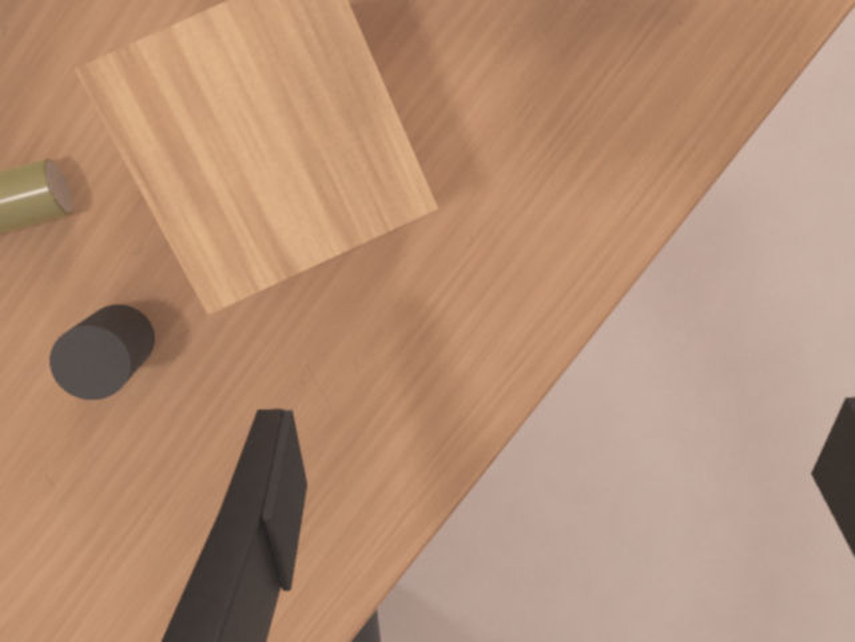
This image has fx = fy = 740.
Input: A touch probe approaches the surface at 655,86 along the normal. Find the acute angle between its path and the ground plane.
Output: Around 90 deg
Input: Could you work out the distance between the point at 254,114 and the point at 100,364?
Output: Around 7.4 centimetres
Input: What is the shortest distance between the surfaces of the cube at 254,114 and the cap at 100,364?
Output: Around 2.7 centimetres
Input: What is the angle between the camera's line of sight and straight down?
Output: Around 15 deg
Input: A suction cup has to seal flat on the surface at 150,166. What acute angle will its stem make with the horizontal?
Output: Around 90 deg
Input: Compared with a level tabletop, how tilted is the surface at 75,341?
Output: Around 0 deg
